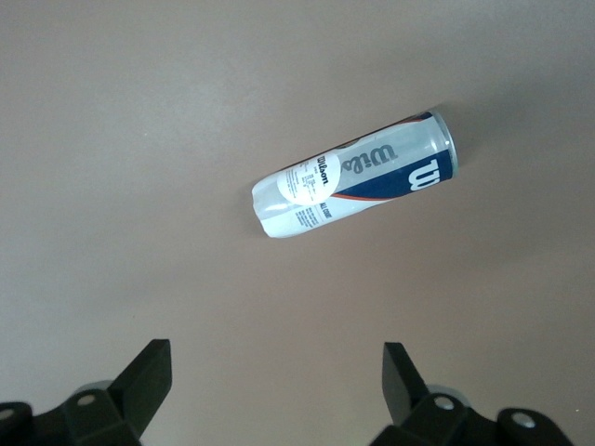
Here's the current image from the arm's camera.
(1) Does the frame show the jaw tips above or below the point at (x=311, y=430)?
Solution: above
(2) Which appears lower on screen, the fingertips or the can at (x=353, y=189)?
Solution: the fingertips
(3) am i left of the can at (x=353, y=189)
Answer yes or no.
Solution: yes
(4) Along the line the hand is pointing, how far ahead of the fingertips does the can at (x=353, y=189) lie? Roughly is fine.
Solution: 0.21 meters
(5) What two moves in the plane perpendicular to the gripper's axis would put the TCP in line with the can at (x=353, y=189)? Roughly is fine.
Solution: right 0.06 meters / up 0.08 meters
